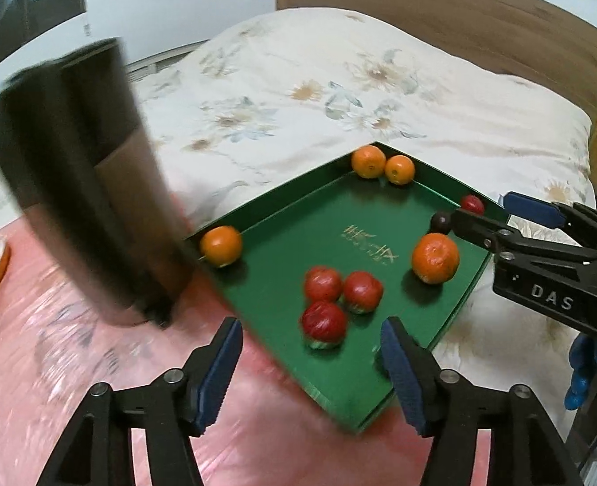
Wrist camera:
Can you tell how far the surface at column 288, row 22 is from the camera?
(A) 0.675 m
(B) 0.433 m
A
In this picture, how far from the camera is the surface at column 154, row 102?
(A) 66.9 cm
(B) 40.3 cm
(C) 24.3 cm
A
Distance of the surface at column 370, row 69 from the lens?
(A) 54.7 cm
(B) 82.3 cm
A
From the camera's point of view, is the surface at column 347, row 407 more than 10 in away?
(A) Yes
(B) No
B
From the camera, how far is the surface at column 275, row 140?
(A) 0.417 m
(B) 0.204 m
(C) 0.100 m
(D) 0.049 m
A
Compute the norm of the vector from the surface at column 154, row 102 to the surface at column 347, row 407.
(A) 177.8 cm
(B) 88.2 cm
B
